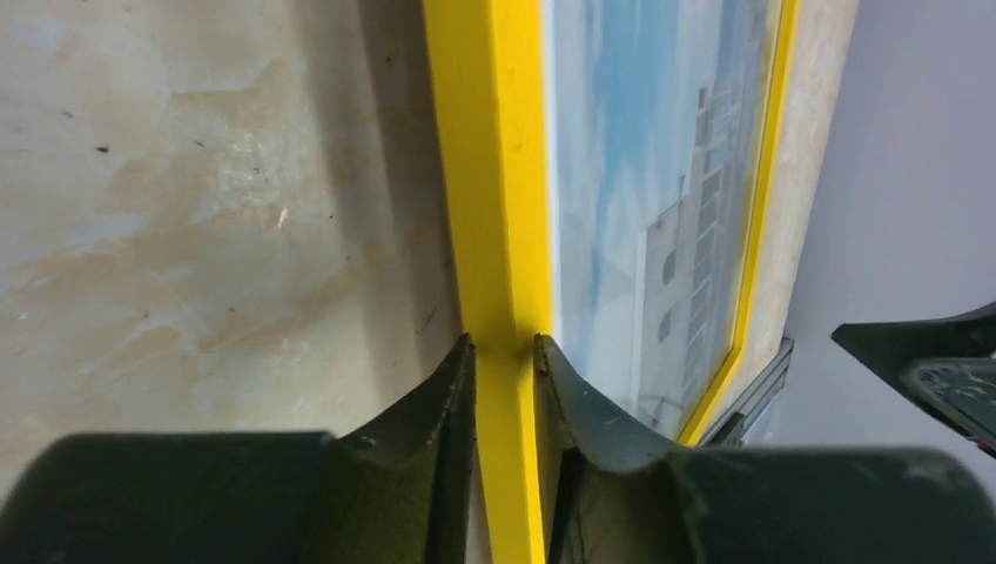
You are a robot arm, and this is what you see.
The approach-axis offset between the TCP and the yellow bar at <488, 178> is 0.020 m.
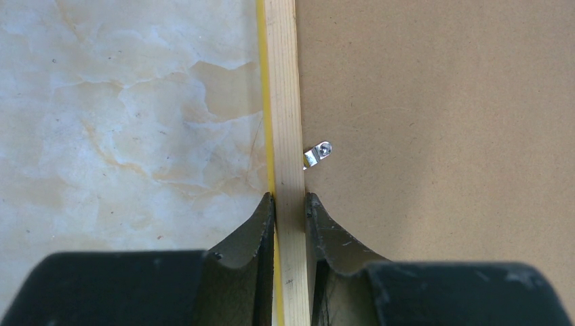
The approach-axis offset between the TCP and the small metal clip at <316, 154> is 0.024 m.
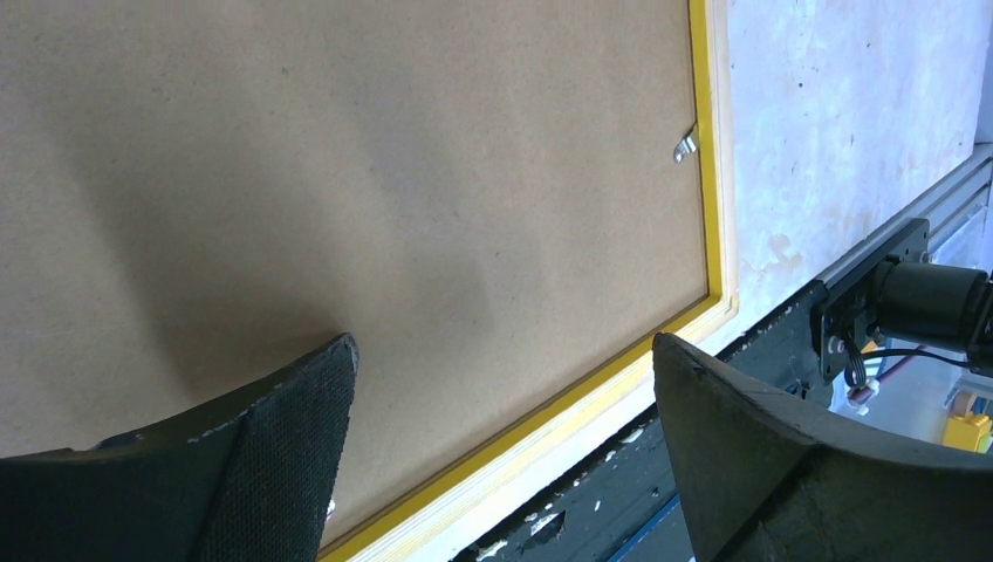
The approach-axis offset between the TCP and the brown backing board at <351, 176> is 0.039 m.
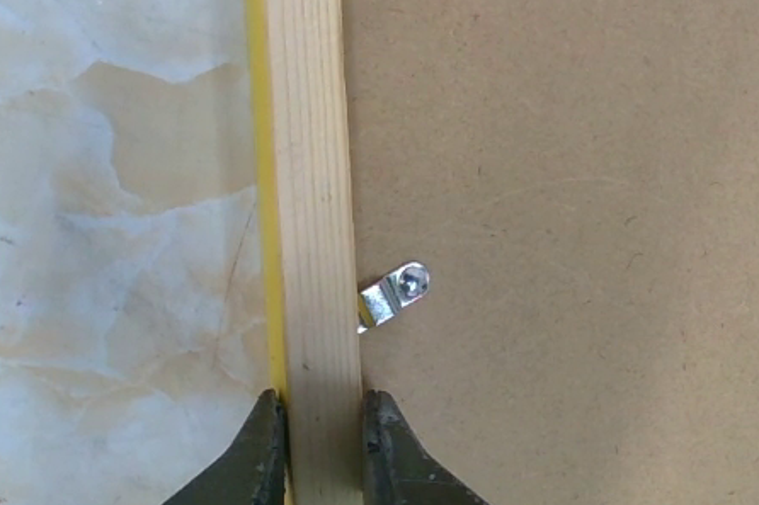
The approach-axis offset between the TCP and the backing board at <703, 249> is 0.044 m.
